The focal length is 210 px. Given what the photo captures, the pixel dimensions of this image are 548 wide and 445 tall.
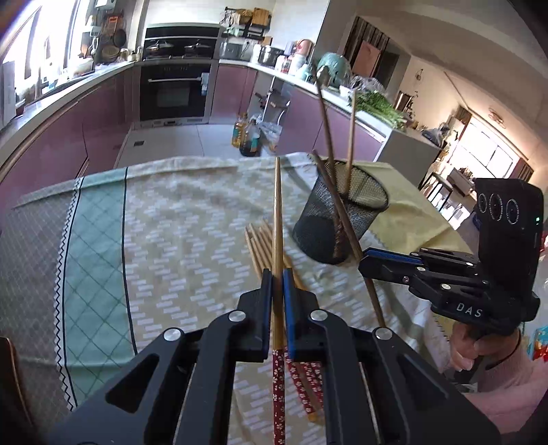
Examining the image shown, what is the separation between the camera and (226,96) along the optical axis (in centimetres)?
207.0

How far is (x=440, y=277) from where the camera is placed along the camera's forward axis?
10.9cm

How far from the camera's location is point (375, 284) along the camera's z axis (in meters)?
0.235

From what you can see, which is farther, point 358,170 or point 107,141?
point 107,141

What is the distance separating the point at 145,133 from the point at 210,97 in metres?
0.825

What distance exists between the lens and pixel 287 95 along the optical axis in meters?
1.437

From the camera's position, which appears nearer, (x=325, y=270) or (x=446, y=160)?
(x=325, y=270)

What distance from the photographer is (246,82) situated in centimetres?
198.8

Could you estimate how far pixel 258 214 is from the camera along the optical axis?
0.907 feet

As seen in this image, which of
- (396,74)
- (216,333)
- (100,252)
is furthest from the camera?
(396,74)

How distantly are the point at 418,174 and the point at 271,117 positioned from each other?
1295mm

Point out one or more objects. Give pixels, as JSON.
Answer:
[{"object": "red floral handle", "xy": [278, 388]}]

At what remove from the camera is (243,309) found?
8.2 centimetres

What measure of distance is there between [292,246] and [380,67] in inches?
194.43

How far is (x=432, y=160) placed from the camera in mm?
1012

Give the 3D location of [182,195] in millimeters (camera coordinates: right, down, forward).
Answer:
(-126, -36, 264)

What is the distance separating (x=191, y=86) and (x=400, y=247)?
239.5 cm

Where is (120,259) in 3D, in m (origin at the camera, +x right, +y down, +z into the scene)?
(-0.165, 0.040, 0.177)
